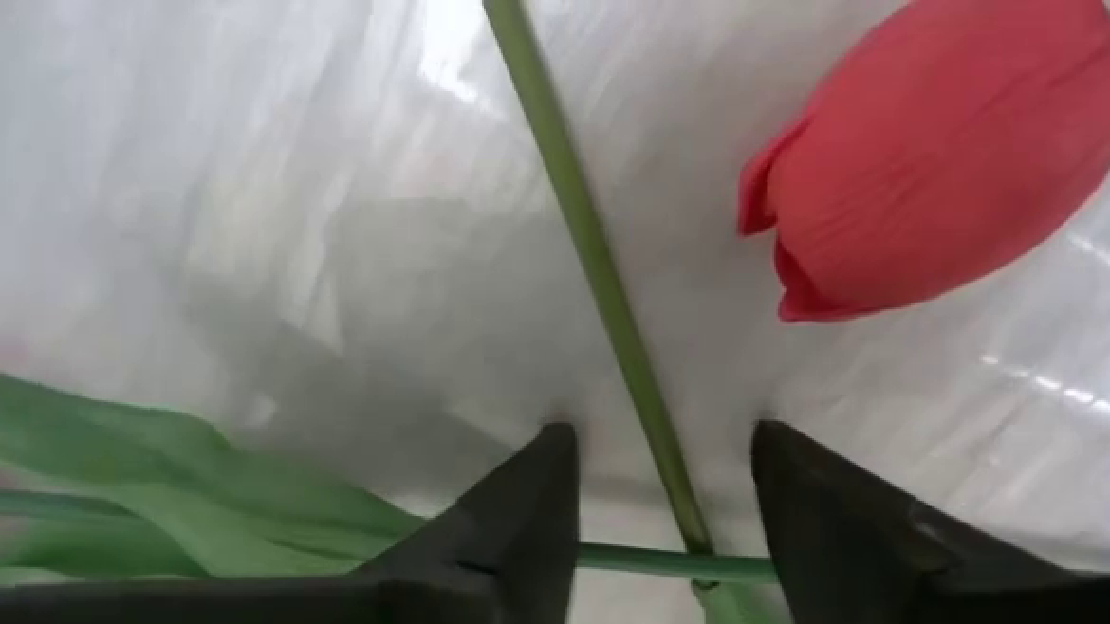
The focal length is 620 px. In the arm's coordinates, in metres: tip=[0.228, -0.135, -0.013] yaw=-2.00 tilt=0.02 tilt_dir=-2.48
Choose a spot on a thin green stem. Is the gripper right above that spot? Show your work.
Thin green stem: at (598, 266)
Spot straight below the gripper: (670, 454)
Gap right in the image ≈ -0.012 m
Gap up in the image ≈ 0.035 m
Image right, in the arm's axes = (cos(yaw), sin(yaw)) = (cos(-2.00), sin(-2.00)) = (-0.416, -0.909)
Image up, in the arm's axes = (-sin(yaw), cos(yaw)) = (0.909, -0.416)
Move = gap right × image right + gap up × image up = -0.012 × (-0.416, -0.909) + 0.035 × (0.909, -0.416) = (0.037, -0.004) m
New position = tip + move = (0.228, -0.135) + (0.037, -0.004) = (0.265, -0.139) m
Length of the move = √(0.037² + (-0.004)²) = 0.037 m
Lined up (within 0.02 m)? 0.037 ≥ 0.02, so no
